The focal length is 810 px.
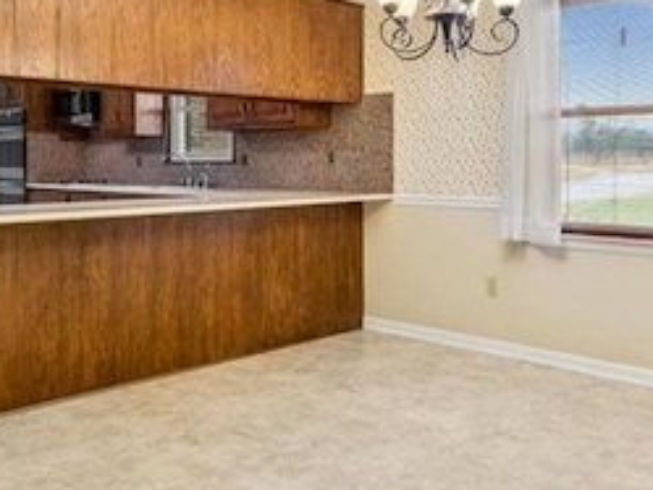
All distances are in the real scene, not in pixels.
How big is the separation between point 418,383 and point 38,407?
5.87ft

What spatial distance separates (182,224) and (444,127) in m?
1.65

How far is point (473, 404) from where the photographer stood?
3.79 m

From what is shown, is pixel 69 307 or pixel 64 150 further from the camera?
pixel 64 150

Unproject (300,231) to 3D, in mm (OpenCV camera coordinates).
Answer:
(-158, -96, 5061)

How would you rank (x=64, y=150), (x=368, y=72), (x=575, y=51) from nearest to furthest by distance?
(x=575, y=51) → (x=368, y=72) → (x=64, y=150)

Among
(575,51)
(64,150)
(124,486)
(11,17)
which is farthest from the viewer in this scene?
(64,150)

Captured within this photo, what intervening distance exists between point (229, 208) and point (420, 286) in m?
1.35

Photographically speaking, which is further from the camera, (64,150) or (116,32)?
(64,150)

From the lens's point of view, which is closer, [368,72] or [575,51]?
[575,51]

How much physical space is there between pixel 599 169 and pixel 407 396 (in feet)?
5.06

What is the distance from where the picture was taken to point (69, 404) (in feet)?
12.7

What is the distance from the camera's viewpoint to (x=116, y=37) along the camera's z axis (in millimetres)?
3983

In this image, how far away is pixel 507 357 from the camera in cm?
462

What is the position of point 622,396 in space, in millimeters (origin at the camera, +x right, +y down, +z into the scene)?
(1394, 698, 3898)

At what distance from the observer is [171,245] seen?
14.5 ft

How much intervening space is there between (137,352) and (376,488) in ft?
5.95

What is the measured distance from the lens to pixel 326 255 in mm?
5220

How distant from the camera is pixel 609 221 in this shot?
419 centimetres

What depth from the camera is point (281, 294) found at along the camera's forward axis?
4964 mm

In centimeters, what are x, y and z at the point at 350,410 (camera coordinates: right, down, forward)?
(11, 72, 374)

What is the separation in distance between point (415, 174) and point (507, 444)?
2143 millimetres

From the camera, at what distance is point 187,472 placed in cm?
303
